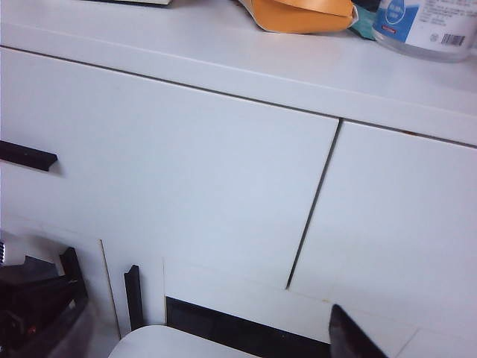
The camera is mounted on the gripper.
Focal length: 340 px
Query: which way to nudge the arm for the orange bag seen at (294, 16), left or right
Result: Right.
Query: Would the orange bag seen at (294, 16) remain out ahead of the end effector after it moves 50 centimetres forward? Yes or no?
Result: No.
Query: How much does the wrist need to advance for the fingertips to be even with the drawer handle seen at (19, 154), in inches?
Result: ~7.6 inches.
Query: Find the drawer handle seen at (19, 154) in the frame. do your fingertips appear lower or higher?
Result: Lower.
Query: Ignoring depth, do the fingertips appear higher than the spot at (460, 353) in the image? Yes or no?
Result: Yes.
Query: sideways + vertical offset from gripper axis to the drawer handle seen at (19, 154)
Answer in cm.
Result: 18.7 centimetres left, 5.4 centimetres down.
